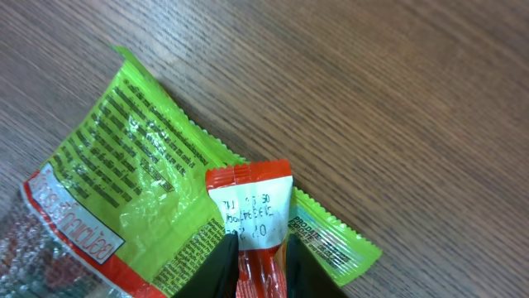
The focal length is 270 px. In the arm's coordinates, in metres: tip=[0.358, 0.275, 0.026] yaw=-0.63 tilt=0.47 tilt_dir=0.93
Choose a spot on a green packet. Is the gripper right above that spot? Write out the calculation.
Green packet: pixel (114, 194)
Going straight down, the gripper lands at: (261, 244)
Gap right in the image ≈ -0.062 m
Gap up in the image ≈ 0.015 m
Image right, in the arm's axes = (cos(yaw), sin(yaw)) = (cos(-0.63), sin(-0.63)) = (0.808, -0.589)
Image up, in the arm's axes = (-sin(yaw), cos(yaw)) = (0.589, 0.808)
Move = gap right · image right + gap up · image up = -0.062 · (0.808, -0.589) + 0.015 · (0.589, 0.808) = (-0.041, 0.049) m
New position = tip + move = (0.358, 0.275) + (-0.041, 0.049) = (0.317, 0.324) m
Distance to move = √((-0.041)² + 0.049²) = 0.064 m
Lined up (within 0.02 m)? 0.064 ≥ 0.02, so no
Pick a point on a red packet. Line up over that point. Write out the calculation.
Red packet: pixel (249, 187)
Going straight down, the gripper lands at: (261, 244)
Gap right in the image ≈ -0.004 m
Gap up in the image ≈ 0.021 m
Image right, in the arm's axes = (cos(yaw), sin(yaw)) = (cos(-0.63), sin(-0.63)) = (0.808, -0.589)
Image up, in the arm's axes = (-sin(yaw), cos(yaw)) = (0.589, 0.808)
Move = gap right · image right + gap up · image up = -0.004 · (0.808, -0.589) + 0.021 · (0.589, 0.808) = (0.009, 0.019) m
New position = tip + move = (0.358, 0.275) + (0.009, 0.019) = (0.367, 0.294) m
Distance to move = √(0.009² + 0.019²) = 0.021 m
Lined up already (within 0.02 m)? 0.021 ≥ 0.02, so no
